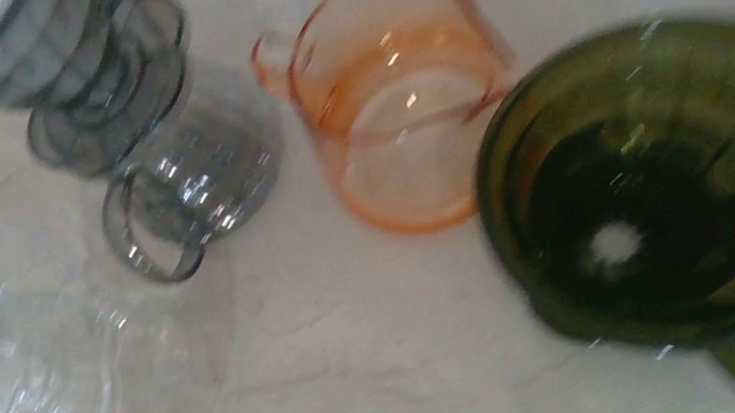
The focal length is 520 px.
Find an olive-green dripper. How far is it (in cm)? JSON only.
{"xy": [606, 161], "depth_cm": 20.6}
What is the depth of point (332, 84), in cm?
27.5
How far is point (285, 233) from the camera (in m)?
0.298
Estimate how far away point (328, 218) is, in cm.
28.9
